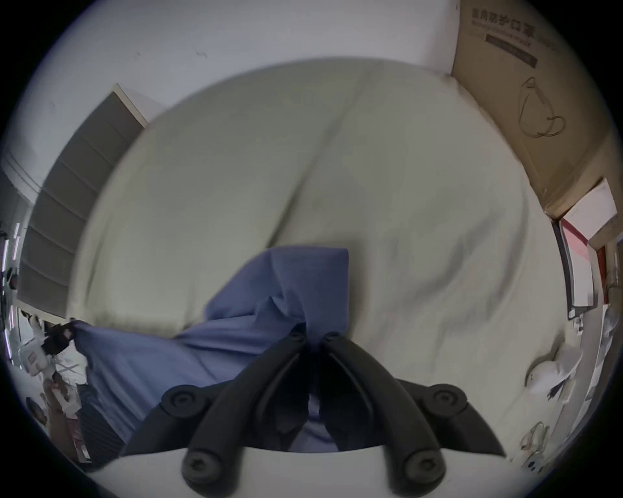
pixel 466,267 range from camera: 13.1 cm.
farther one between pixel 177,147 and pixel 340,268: Pixel 177,147.
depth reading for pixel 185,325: 15.7 cm.
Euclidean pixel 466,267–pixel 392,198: 9.9 cm.
